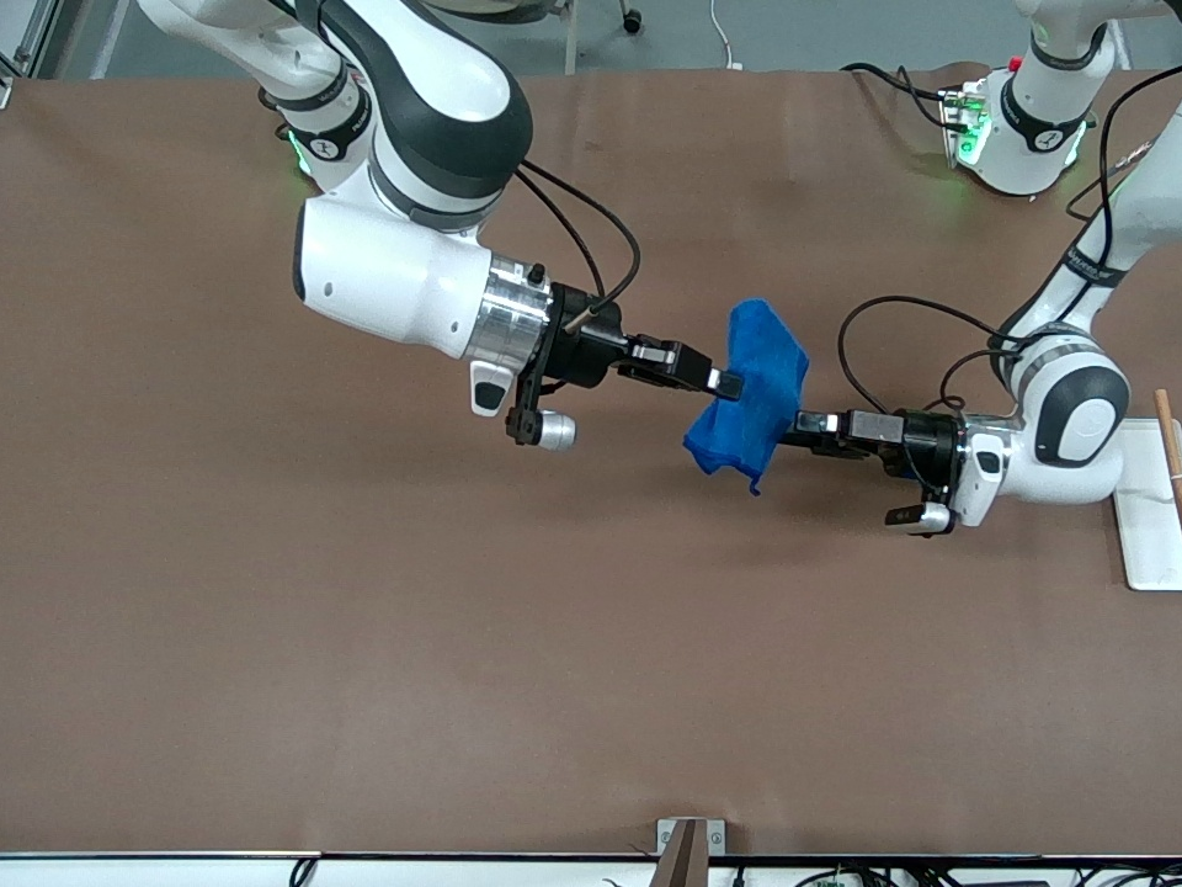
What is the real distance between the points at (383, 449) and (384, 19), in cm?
73.9
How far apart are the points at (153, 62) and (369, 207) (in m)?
2.641
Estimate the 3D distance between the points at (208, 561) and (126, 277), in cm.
50.6
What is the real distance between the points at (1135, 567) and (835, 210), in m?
0.681
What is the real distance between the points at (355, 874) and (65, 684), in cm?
46.1
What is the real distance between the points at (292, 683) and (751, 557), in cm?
62.2
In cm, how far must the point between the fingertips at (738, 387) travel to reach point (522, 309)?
21.2
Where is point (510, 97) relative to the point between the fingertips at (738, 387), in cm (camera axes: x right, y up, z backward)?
-16.4, 18.0, 17.8
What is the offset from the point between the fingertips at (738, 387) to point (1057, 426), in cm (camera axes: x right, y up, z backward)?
31.7, -3.3, -7.2
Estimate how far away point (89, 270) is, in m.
1.274
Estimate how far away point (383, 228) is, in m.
0.559
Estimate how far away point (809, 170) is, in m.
1.304
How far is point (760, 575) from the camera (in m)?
1.079
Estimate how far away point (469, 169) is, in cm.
53.0
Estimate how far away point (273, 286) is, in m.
1.252
